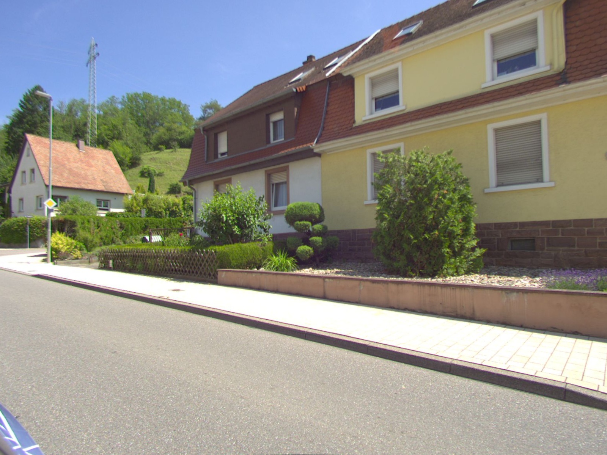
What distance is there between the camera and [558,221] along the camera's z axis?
8521mm

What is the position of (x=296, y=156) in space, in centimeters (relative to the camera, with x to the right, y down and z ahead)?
(-24, -245, 1349)

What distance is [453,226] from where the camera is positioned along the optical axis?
7940mm

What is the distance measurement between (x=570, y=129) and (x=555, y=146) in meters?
0.42

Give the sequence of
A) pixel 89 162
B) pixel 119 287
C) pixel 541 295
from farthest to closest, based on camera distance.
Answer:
pixel 89 162, pixel 119 287, pixel 541 295

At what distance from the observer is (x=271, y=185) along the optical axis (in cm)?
1534

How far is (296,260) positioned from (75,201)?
34031 millimetres

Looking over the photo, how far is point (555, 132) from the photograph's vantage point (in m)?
8.65

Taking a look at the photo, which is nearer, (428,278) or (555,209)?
(428,278)

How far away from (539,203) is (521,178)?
783 mm

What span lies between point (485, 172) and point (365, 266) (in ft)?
12.8

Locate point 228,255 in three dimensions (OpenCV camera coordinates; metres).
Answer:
(-1.97, 0.71, 9.95)

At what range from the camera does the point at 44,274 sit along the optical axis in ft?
45.0

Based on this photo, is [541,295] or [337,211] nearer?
[541,295]

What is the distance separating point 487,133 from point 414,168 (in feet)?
8.76

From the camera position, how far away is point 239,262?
33.5 ft

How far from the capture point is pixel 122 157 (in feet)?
209

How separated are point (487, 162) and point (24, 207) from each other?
44.6 meters

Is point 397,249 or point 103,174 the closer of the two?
point 397,249

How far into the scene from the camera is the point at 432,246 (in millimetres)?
7994

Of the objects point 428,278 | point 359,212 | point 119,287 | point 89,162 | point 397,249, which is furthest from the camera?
point 89,162

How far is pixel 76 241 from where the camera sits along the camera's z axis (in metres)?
23.3

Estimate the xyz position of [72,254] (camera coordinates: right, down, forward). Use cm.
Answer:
(-1264, 141, 2062)
